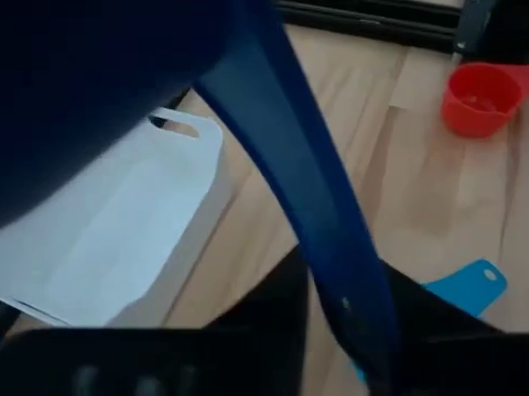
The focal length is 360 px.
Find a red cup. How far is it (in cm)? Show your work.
Position in the image: (482, 101)
Opposite edges: (445, 122), (525, 65)
Apparent span = √((525 − 445)² + (122 − 65)²) = 98 px
Physical span ≈ 10.0 cm
Distance from the camera = focal length × physical span / apparent span = 360 × 10.0 / 98 = 36.7 cm
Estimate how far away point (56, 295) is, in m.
0.316
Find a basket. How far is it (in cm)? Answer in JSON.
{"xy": [109, 238], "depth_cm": 34.4}
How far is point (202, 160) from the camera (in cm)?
34.3
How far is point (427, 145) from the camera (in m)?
0.382
